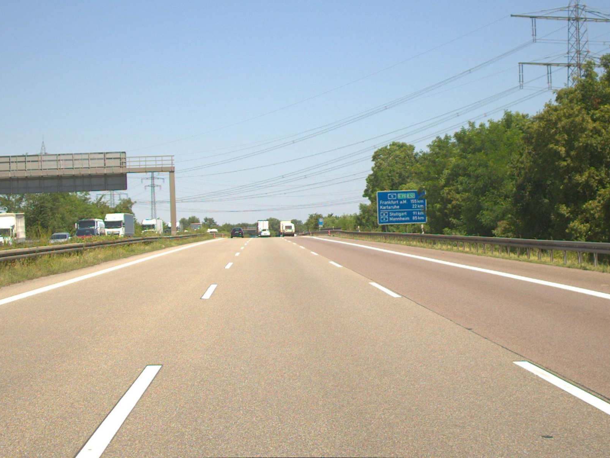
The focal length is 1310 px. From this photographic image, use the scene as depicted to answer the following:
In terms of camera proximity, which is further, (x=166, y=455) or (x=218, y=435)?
(x=218, y=435)

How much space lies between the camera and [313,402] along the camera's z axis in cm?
1098

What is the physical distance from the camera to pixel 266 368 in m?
13.5

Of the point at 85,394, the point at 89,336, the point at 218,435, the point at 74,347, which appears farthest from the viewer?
the point at 89,336

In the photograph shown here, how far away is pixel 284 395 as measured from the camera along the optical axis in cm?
1137

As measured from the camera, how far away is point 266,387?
11.9 metres

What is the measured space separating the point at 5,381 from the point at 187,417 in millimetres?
3082

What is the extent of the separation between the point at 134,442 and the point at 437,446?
6.89 feet

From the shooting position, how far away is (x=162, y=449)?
8.72 meters

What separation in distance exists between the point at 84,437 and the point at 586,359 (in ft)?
22.3

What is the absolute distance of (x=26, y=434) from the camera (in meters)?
9.34

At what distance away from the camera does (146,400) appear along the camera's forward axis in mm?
11013

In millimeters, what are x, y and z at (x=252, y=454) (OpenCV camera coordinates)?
(-341, 1450, 8475)

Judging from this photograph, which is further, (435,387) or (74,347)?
(74,347)

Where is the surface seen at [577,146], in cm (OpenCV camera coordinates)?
(1228, -371, 5908)

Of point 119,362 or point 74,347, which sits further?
point 74,347

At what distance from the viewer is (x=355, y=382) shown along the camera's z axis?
12253 millimetres

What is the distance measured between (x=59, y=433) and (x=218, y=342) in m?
7.02

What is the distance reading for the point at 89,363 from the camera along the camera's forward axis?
14.0 m

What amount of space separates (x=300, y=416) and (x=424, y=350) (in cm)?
526

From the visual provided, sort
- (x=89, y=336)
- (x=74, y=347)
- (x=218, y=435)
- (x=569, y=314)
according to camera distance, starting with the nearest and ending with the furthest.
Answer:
(x=218, y=435) < (x=74, y=347) < (x=89, y=336) < (x=569, y=314)

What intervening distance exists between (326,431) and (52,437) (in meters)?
1.94

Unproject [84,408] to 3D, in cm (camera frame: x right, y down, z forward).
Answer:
(-179, 145, 1060)
